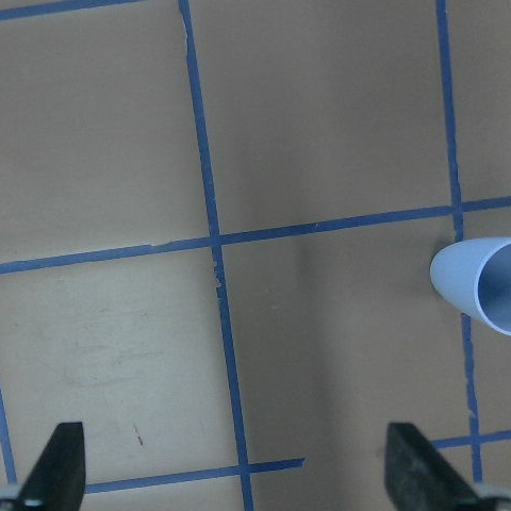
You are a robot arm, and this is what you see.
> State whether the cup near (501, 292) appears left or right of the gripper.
right
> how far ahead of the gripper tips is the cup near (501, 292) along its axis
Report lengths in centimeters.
30
